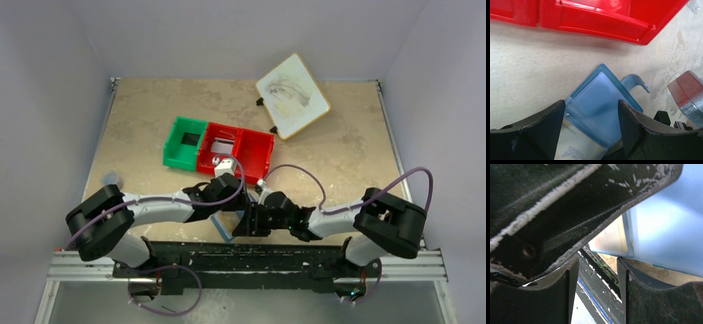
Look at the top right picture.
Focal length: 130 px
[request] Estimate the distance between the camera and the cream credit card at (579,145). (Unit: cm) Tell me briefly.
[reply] Roughly 17.4 centimeters from the viewpoint.
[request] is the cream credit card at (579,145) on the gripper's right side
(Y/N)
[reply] N
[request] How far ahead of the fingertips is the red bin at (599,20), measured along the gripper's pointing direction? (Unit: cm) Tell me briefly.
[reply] 3.5 centimeters ahead.
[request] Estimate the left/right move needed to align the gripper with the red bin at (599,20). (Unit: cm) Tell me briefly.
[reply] Probably 1.0 centimeters right.
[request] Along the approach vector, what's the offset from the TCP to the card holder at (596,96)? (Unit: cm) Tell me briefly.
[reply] Approximately 1.6 centimeters.
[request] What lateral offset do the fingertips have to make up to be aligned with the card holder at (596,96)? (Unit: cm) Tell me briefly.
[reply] Something like 0.6 centimeters right.
